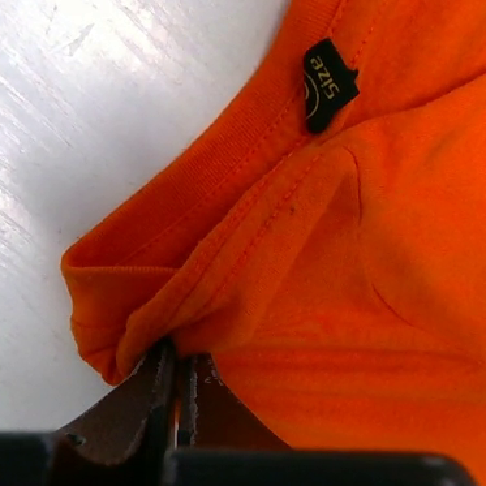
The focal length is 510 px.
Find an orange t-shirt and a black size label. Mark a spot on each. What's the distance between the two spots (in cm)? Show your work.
Orange t-shirt: at (396, 278), depth ≈ 15.9 cm
Black size label: at (330, 81), depth ≈ 13.5 cm
Difference across the image ≈ 5.8 cm
Depth difference = 15.9 - 13.5 = 2.4 cm
Total distance = √(difference across the image² + depth difference²) = √(5.8² + 2.4²) = 6.3 cm
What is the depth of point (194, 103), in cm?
13.4
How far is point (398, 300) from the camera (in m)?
0.16
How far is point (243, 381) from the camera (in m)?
0.16
